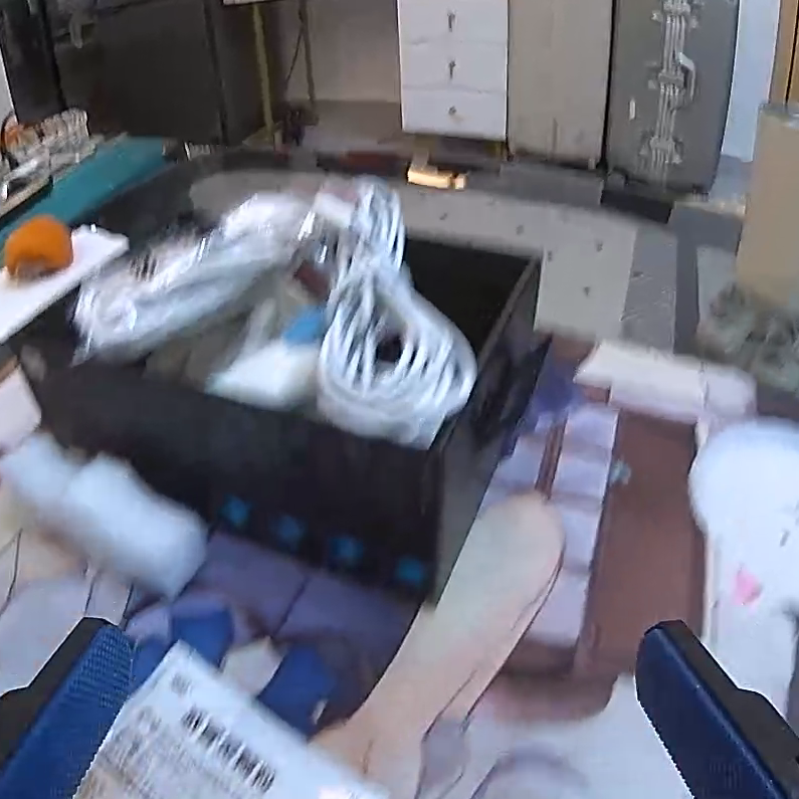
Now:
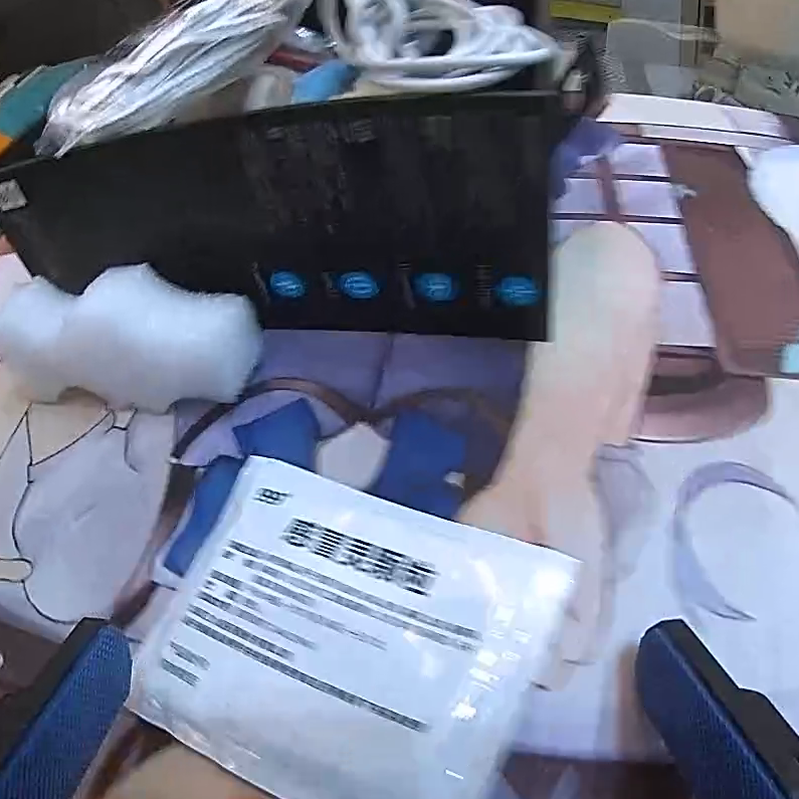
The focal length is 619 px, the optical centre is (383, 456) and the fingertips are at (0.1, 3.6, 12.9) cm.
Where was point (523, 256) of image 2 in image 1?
[415, 551]
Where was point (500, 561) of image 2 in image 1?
[328, 784]
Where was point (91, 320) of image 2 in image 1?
[81, 506]
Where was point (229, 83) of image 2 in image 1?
[231, 312]
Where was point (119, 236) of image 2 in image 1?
[114, 427]
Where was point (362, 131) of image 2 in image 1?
[300, 433]
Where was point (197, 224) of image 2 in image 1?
[175, 443]
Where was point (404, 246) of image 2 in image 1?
[327, 512]
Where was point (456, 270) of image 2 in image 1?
[364, 540]
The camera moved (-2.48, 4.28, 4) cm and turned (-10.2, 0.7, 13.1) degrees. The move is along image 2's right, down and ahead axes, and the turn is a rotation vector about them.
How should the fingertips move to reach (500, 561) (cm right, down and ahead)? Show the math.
In image 1: (328, 784)
Lens distortion: large, but it mostly cancels out here
Without the rotation = (328, 784) rotated by (10.2, -0.7, -13.1) degrees = (383, 659)
Disparity in x = 383 - 500 = -117 px
Pixels from centre = 383 - 383 = 0 px
Depth = (focal length * move right - pixels from centre * move ahead) / disparity = (619 * (-2.48) - 0 * 4) / (-117) = (-1535.12 - 0) / (-117) = -1535.12 / (-117) = 13.1 cm
Right of the camera = (x - centre x) * depth / focal length = (500 - 383) * 13.1 / 619 = 2.5 cm
Down from the camera = (y - centre y) * depth / focal length = (561 - 456) * 13.1 / 619 = 2.2 cm
From the fingertips = (right, down, depth) - fingertips = (2.5, 2.2, 13.1) - (0.1, 3.6, 12.9) = (2.4, -1.4, 0.2) cm
Between the fingers? maybe
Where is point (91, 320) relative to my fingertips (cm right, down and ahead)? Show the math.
In image 1: (81, 506)
Lens distortion: too large to triangulate
Depth: about 15.4 cm
Right of the camera: about -8.0 cm
Down from the camera: about -3.8 cm
From the fingertips = (right, down, depth) - fingertips = (-8.0, -3.8, 15.4) - (0.1, 3.6, 12.9) = (-8.1, -7.4, 2.5) cm
Between the fingers? no
